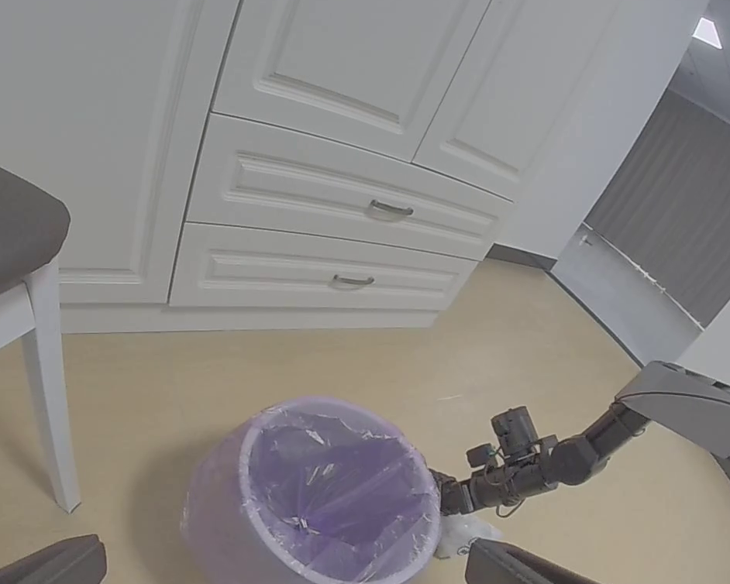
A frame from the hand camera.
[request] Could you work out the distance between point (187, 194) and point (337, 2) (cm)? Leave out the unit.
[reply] 36.5
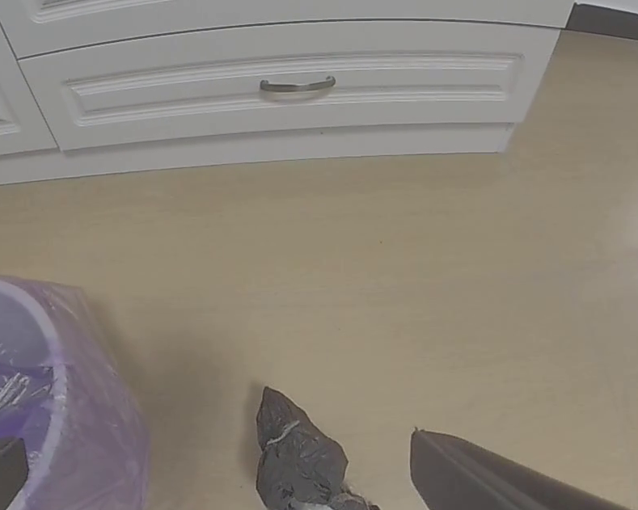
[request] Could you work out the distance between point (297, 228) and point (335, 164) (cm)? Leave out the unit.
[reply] 15.7
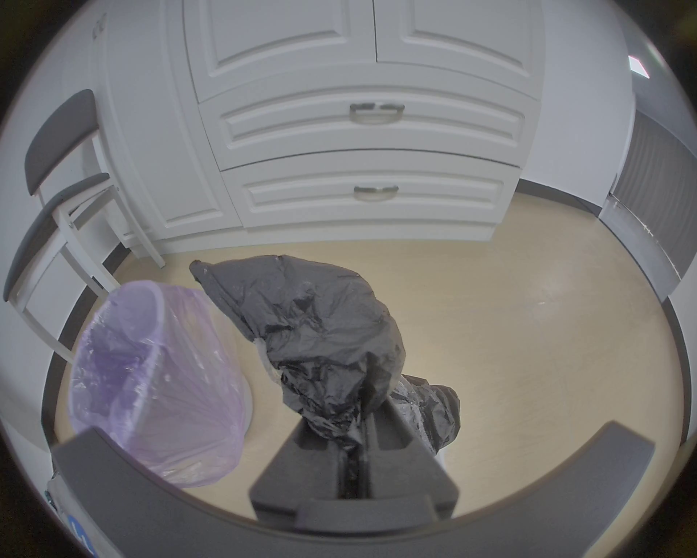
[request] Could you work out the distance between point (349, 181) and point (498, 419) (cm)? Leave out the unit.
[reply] 58.7
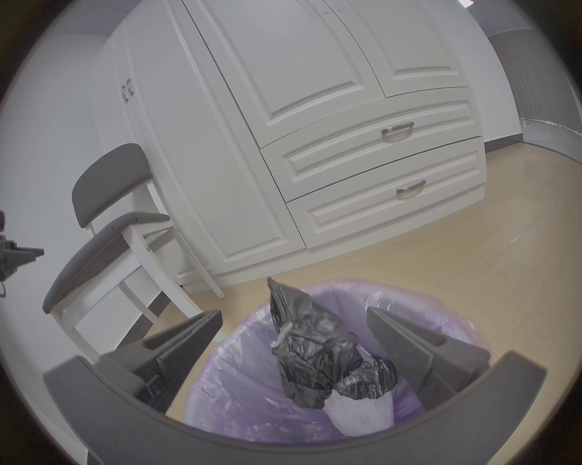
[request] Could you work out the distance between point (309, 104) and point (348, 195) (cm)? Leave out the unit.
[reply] 28.4
